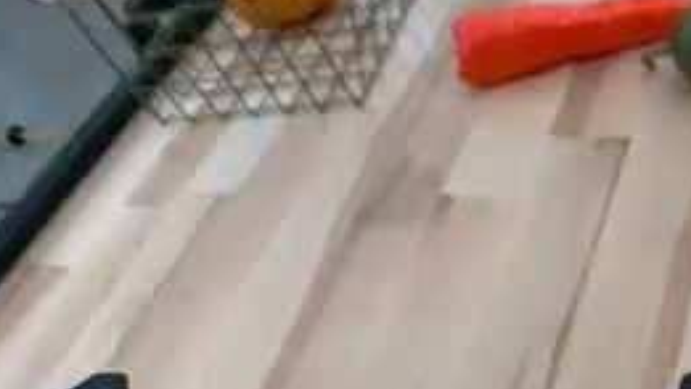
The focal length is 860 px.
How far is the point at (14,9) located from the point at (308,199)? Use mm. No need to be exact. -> Approximately 3491 mm.
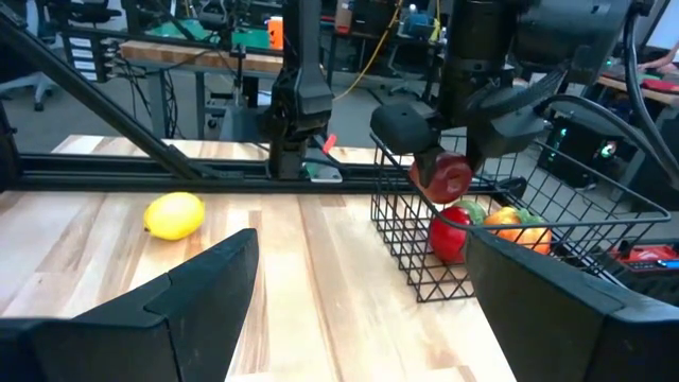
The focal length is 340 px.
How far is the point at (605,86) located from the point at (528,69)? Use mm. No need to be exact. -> Approximately 3713 mm.
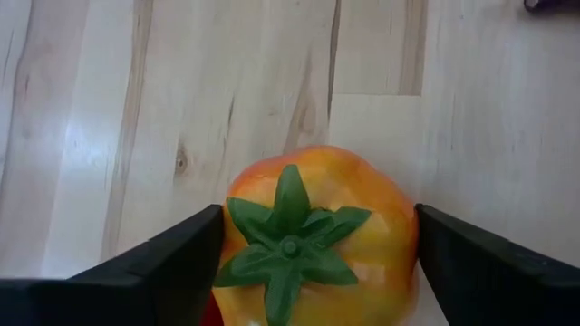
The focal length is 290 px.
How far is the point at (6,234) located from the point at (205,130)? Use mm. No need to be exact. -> Approximately 155 mm.
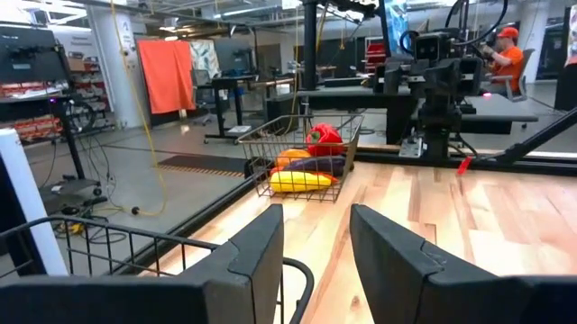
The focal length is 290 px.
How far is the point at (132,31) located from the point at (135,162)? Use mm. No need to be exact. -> Approximately 2869 mm.
